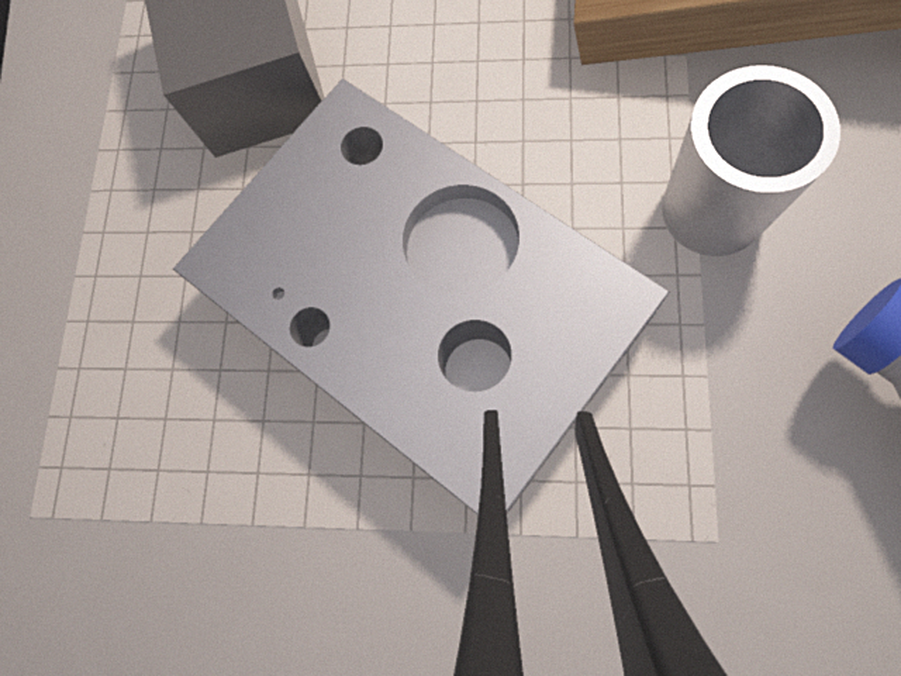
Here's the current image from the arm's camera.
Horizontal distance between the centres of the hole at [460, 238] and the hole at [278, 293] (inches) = 3 inches
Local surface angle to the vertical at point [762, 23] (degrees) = 0°
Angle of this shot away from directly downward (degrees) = 16°
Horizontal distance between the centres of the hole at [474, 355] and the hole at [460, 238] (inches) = 2 inches
